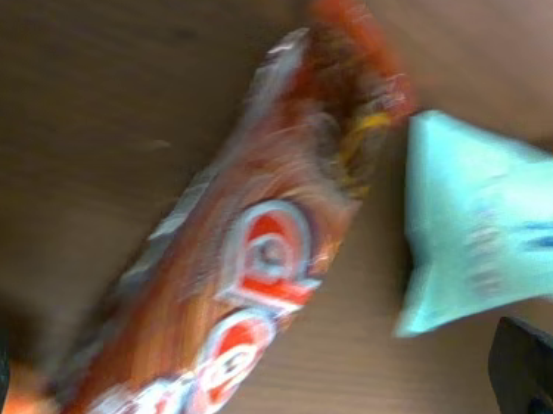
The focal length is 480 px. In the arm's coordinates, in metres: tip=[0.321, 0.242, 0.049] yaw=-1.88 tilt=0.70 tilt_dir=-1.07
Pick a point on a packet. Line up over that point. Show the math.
Packet: pixel (515, 209)
Spot straight below the gripper: (171, 328)
Gap right in the image: about 0.158 m
Gap up in the image: about 0.034 m
Image right, in the arm's axes = (cos(yaw), sin(yaw)) = (cos(-1.88), sin(-1.88)) = (-0.304, -0.953)
Image up, in the arm's axes = (-sin(yaw), cos(yaw)) = (0.953, -0.304)
Move = gap right * image right + gap up * image up = 0.158 * (-0.304, -0.953) + 0.034 * (0.953, -0.304) = (-0.016, -0.161) m
Target = tip + move = (0.321, 0.242) + (-0.016, -0.161) = (0.305, 0.081) m
Distance to move = sqrt((-0.016)^2 + (-0.161)^2) = 0.162 m
Lined up to begin with (within 0.02 m)? 0.162 >= 0.02, so no
